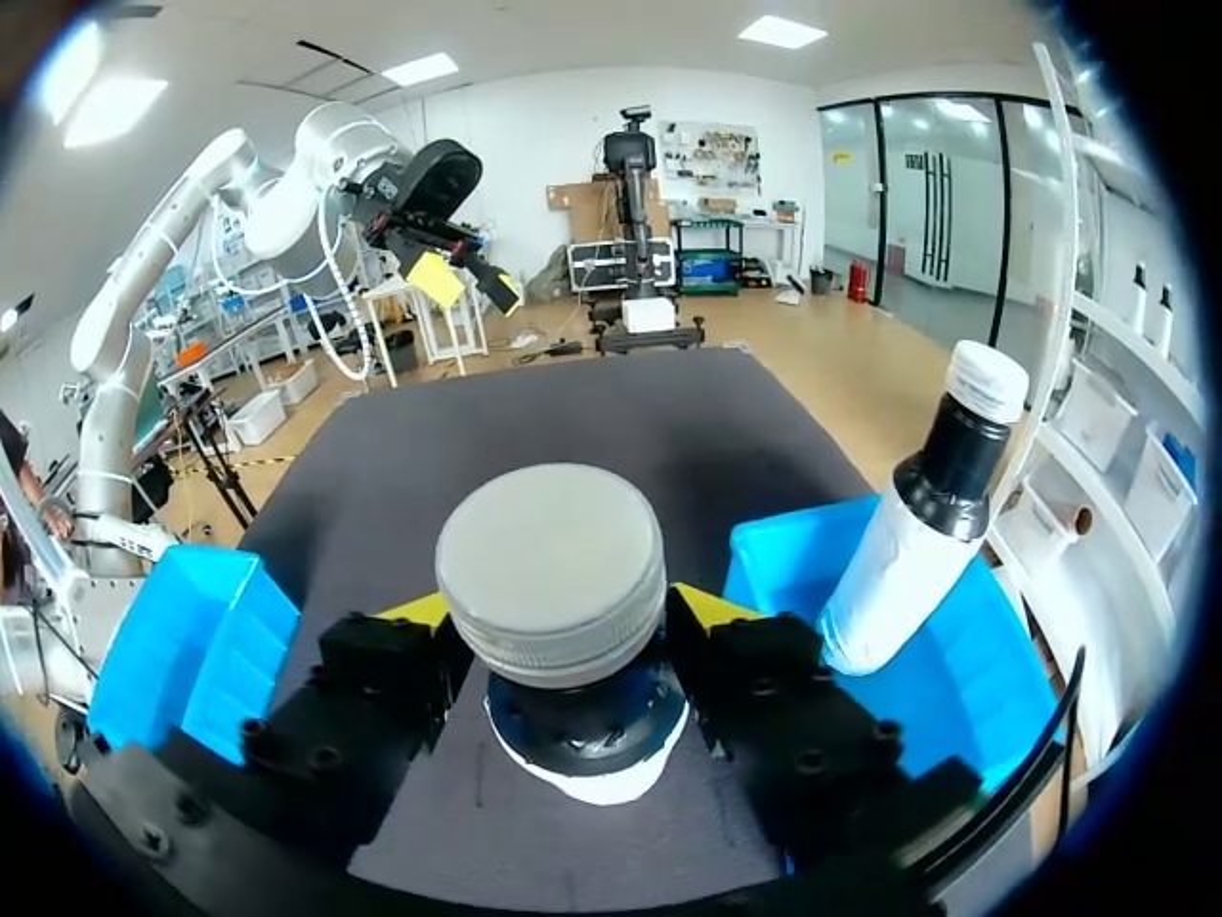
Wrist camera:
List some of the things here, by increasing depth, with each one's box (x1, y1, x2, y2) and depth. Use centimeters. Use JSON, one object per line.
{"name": "white plastic bin", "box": [229, 388, 286, 447], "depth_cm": 208.6}
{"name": "black trash can", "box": [386, 331, 420, 374], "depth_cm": 252.3}
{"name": "white plastic bin", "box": [271, 359, 319, 407], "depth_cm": 253.7}
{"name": "red fire extinguisher", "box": [848, 260, 869, 304], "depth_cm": 305.3}
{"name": "tool pegboard", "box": [659, 120, 762, 195], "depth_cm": 317.0}
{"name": "cardboard box", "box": [546, 180, 670, 243], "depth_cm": 322.4}
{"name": "black trash can", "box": [810, 267, 834, 296], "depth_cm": 329.5}
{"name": "cardboard box", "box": [699, 197, 737, 214], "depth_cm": 346.0}

